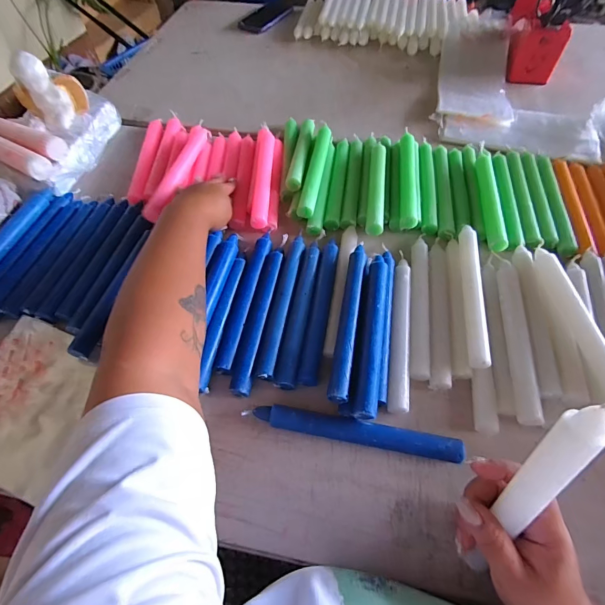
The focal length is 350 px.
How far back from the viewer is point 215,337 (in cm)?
40.0

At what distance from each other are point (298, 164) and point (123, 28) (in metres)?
2.33

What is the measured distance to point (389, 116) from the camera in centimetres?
67.7

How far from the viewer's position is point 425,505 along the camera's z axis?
332 millimetres

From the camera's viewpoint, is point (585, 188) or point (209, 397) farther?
point (585, 188)

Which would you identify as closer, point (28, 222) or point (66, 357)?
point (66, 357)

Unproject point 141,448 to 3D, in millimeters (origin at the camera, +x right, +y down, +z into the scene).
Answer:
(-99, 90, 217)

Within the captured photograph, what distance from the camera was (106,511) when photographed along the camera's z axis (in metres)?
0.18

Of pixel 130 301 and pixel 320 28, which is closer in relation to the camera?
pixel 130 301

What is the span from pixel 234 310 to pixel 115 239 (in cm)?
21.7

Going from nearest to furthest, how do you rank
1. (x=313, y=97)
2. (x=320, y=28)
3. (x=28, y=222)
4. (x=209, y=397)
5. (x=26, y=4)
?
1. (x=209, y=397)
2. (x=28, y=222)
3. (x=313, y=97)
4. (x=320, y=28)
5. (x=26, y=4)

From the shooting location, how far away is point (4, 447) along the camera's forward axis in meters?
0.36

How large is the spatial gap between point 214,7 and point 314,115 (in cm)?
52.5

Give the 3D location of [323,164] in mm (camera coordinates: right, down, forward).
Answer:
(33, -213, 545)

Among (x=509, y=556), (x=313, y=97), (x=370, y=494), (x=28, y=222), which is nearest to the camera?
(x=509, y=556)

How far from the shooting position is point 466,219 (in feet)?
1.64

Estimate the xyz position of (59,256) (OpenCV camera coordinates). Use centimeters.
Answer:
(-32.5, -6.1, 47.2)

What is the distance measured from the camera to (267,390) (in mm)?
389

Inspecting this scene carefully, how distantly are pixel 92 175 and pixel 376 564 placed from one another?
672 millimetres

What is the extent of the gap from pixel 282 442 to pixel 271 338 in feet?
0.36

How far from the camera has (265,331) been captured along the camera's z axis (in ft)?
1.34

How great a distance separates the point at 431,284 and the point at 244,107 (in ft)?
1.80

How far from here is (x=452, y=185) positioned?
544mm
